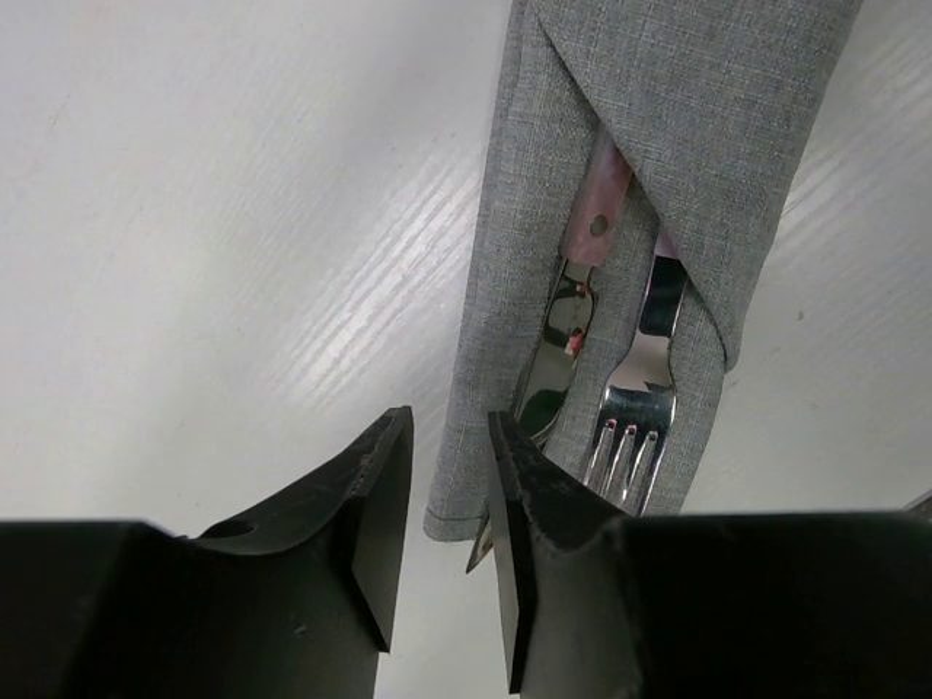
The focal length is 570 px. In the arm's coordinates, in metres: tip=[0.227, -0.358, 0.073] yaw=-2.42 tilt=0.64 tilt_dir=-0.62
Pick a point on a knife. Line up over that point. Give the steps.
Knife: at (587, 239)
Going straight down, the gripper lands at: (471, 378)
Offset right in the picture ≈ 0.035 m
Offset up in the picture ≈ 0.043 m
Picture right, in the arm's axes = (cos(yaw), sin(yaw)) = (cos(-2.42), sin(-2.42)) = (-0.751, -0.661)
Picture up, in the arm's axes = (-sin(yaw), cos(yaw)) = (0.661, -0.751)
Move = offset right · picture right + offset up · picture up = 0.035 · (-0.751, -0.661) + 0.043 · (0.661, -0.751) = (0.002, -0.055) m
New position = tip + move = (0.227, -0.358) + (0.002, -0.055) = (0.229, -0.413) m
Distance to move = √(0.002² + (-0.055)²) = 0.055 m
Lined up already (within 0.02 m)? 0.055 ≥ 0.02, so no
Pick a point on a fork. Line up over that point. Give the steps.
Fork: at (638, 399)
Going straight down, the gripper lands at: (471, 378)
Offset right in the picture ≈ 0.054 m
Offset up in the picture ≈ -0.007 m
Picture right, in the arm's axes = (cos(yaw), sin(yaw)) = (cos(-2.42), sin(-2.42)) = (-0.751, -0.661)
Picture up, in the arm's axes = (-sin(yaw), cos(yaw)) = (0.661, -0.751)
Move = offset right · picture right + offset up · picture up = 0.054 · (-0.751, -0.661) + (-0.007) · (0.661, -0.751) = (-0.045, -0.030) m
New position = tip + move = (0.227, -0.358) + (-0.045, -0.030) = (0.182, -0.388) m
Distance to move = √((-0.045)² + (-0.030)²) = 0.054 m
Lined up already (within 0.02 m)? 0.054 ≥ 0.02, so no
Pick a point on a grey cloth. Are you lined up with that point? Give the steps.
Grey cloth: at (707, 88)
Going straight down, the gripper lands at: (471, 378)
Offset right in the picture ≈ 0.063 m
Offset up in the picture ≈ 0.083 m
Picture right, in the arm's axes = (cos(yaw), sin(yaw)) = (cos(-2.42), sin(-2.42)) = (-0.751, -0.661)
Picture up, in the arm's axes = (-sin(yaw), cos(yaw)) = (0.661, -0.751)
Move = offset right · picture right + offset up · picture up = 0.063 · (-0.751, -0.661) + 0.083 · (0.661, -0.751) = (0.008, -0.104) m
New position = tip + move = (0.227, -0.358) + (0.008, -0.104) = (0.235, -0.462) m
Distance to move = √(0.008² + (-0.104)²) = 0.104 m
Lined up (within 0.02 m)? 0.104 ≥ 0.02, so no
